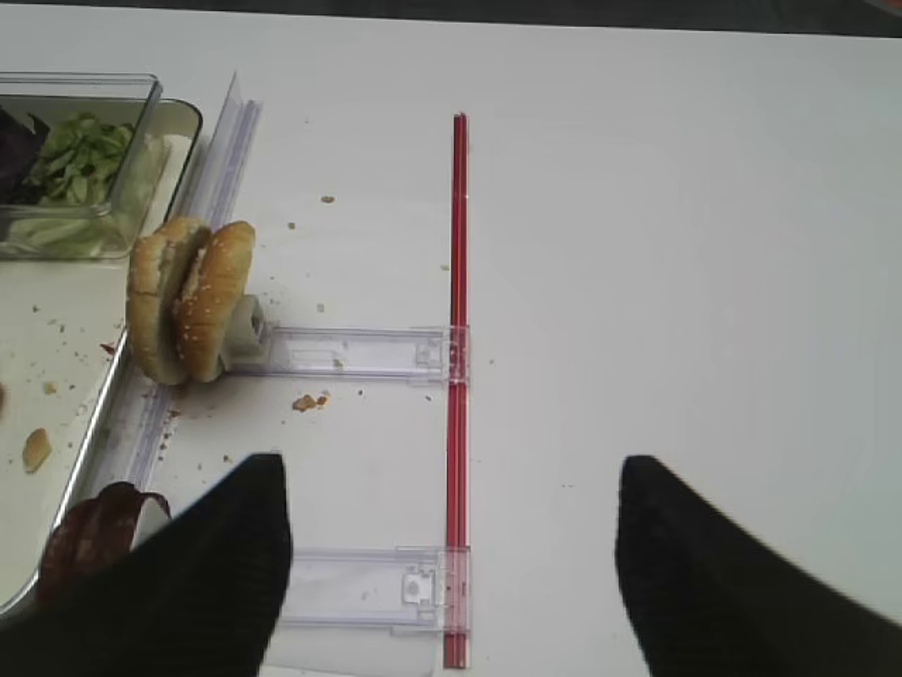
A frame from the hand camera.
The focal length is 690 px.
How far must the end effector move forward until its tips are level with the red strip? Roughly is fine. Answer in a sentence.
The axial distance from the jaws to the red strip is 137 millimetres.

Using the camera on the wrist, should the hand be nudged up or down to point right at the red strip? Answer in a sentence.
For the jaws to point directly at the red strip, the camera frame direction is down.

